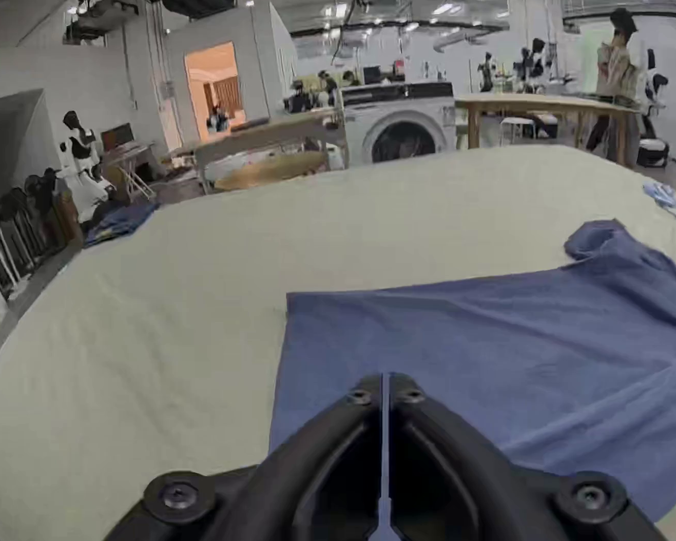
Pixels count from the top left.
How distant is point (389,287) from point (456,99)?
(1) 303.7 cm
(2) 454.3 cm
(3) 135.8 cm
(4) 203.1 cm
3
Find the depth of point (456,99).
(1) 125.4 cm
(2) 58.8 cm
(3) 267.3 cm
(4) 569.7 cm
1
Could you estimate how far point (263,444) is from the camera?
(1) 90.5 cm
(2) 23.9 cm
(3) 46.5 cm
2
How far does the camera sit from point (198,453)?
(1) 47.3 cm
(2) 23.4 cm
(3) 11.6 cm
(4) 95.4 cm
2
